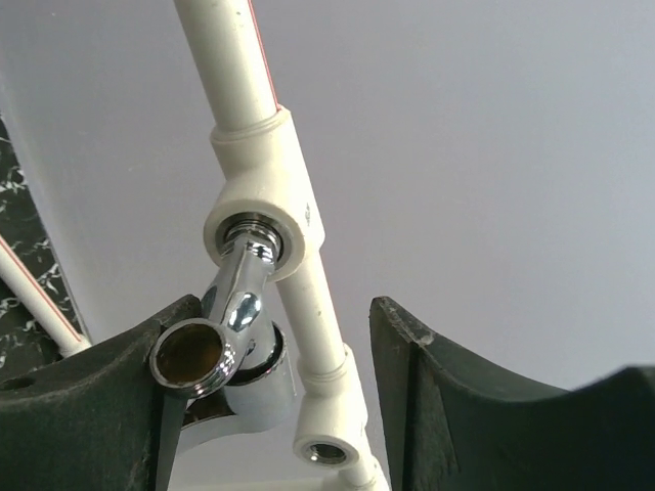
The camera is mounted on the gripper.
Guess how far the spot at pixel x=19, y=72 is from the lens. Measure in centimetres.
Answer:
Roughly 52.1 centimetres from the viewpoint.
For this image, is the spot at pixel x=273, y=413 less than 30 centimetres away from the camera? Reply YES or NO.
Answer:
YES
Hey, which is nearer the camera, the spot at pixel x=81, y=240 or the spot at pixel x=309, y=355?
Answer:
It's the spot at pixel x=309, y=355.
What depth would a depth sensor at the camera report for the spot at pixel x=167, y=382? Measure in centimetres.
Answer:
The spot at pixel x=167, y=382 sits about 9.9 centimetres away.
